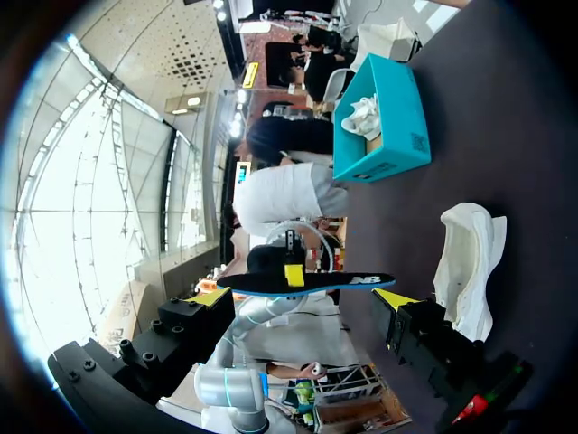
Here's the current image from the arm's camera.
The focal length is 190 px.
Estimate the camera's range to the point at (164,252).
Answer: The point at (164,252) has a depth from the camera of 486.4 centimetres.
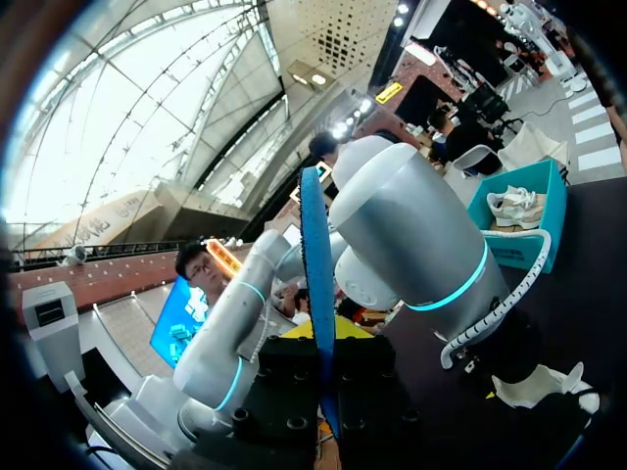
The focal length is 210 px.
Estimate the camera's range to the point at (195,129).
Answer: The point at (195,129) has a depth from the camera of 367.7 centimetres.
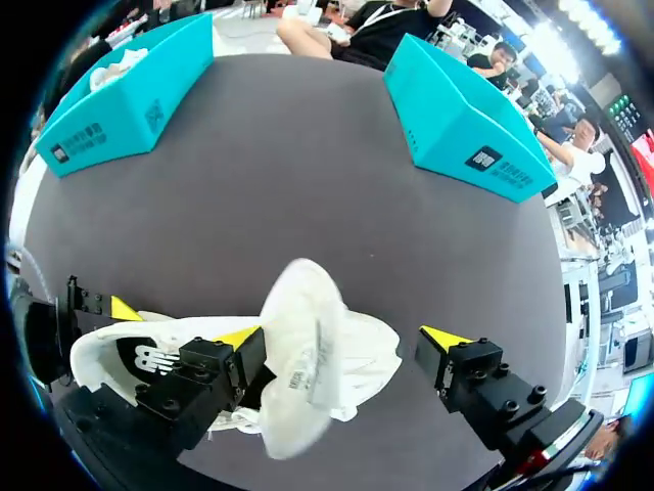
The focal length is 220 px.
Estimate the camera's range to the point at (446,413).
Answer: The point at (446,413) has a depth from the camera of 21.4 centimetres.
